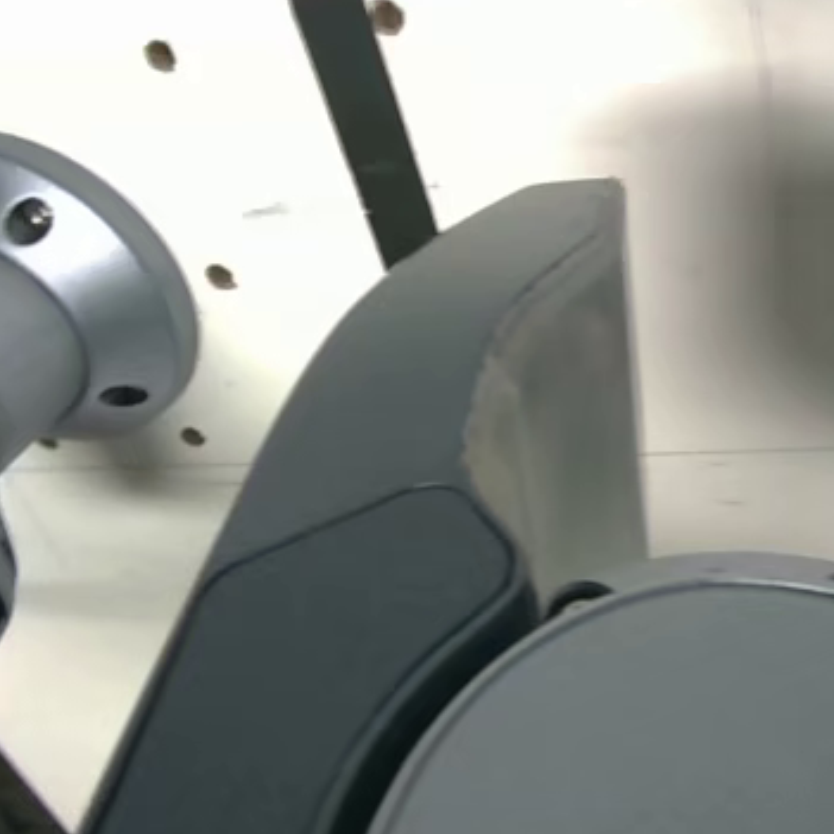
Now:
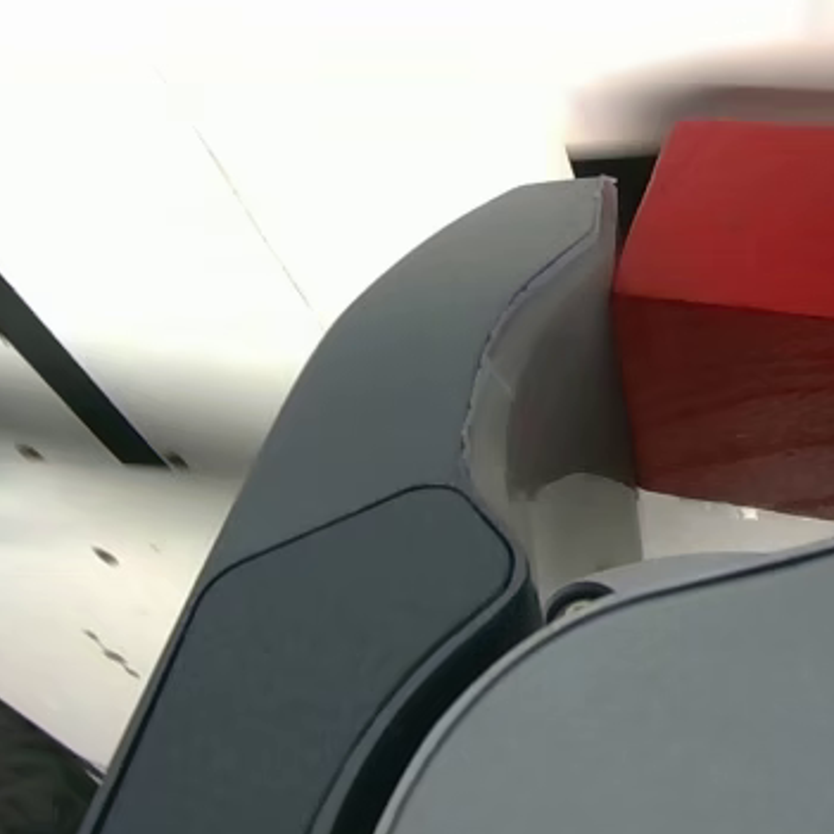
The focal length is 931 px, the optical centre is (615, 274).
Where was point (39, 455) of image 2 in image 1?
hidden
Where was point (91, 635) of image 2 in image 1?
hidden
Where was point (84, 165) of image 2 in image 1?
[612, 91]
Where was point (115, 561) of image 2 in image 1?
hidden
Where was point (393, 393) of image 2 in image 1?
on the gripper
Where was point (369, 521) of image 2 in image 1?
on the gripper
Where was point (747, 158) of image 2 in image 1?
out of view
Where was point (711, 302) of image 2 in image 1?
out of view
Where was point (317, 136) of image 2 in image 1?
out of view
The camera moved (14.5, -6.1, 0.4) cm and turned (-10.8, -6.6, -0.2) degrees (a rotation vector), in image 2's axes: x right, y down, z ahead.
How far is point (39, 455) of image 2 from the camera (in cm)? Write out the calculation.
Match in image 1: hidden, so can't triangulate
Depth by eye ≈ 31.4 cm
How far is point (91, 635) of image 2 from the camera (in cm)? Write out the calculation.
Match in image 1: hidden, so can't triangulate
Depth by eye ≈ 43.0 cm
